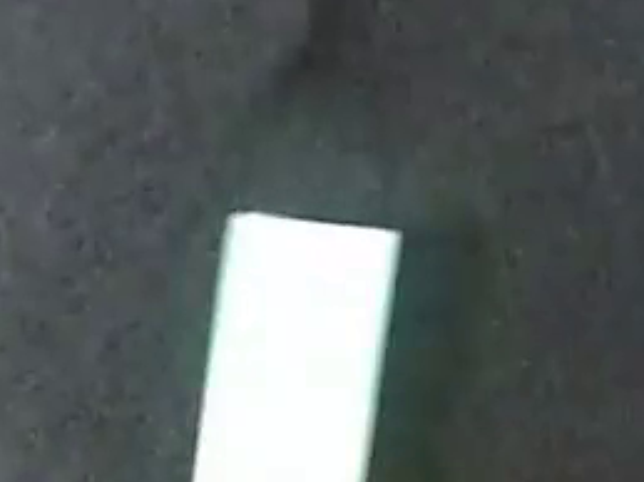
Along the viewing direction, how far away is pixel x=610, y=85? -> 0.131 m
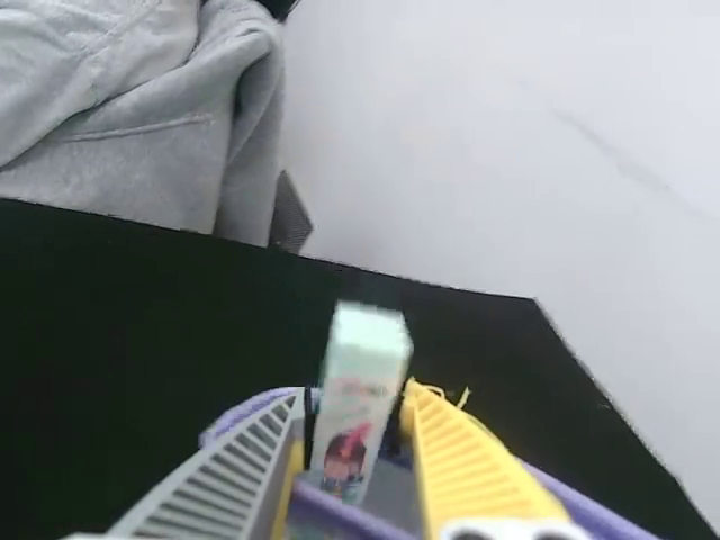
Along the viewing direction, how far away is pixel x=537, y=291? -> 0.685 m
